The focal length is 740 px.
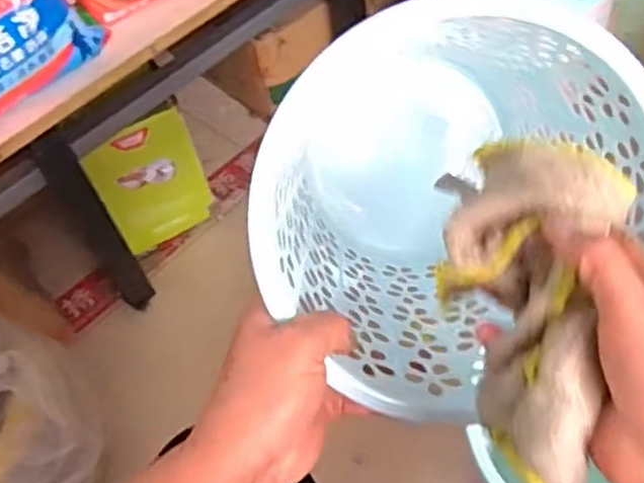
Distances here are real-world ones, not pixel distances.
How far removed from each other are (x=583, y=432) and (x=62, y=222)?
3.274 ft

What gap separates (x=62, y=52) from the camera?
0.754m

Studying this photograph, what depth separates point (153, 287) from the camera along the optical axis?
3.831ft

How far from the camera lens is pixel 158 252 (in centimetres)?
121.1

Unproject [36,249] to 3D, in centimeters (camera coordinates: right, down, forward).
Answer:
(-42.8, 1.0, 116.9)

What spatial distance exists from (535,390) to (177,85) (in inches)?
33.80

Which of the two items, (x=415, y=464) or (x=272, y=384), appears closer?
(x=272, y=384)

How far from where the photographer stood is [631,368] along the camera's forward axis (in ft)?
0.955

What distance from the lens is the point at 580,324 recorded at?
0.320m

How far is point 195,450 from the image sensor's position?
0.359 metres

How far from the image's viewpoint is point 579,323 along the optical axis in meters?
0.321

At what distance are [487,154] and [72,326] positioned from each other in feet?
3.020

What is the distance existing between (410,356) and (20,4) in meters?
0.489

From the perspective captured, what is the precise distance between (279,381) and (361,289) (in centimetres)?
16.2

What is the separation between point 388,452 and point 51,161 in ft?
2.066

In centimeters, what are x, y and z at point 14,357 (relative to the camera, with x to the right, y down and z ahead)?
(-29.7, 11.2, 75.9)

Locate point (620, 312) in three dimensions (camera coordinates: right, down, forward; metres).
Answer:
(0.122, 0.029, 0.297)

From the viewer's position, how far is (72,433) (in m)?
0.819

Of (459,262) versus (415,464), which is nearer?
(459,262)

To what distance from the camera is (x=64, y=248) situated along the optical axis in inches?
46.45
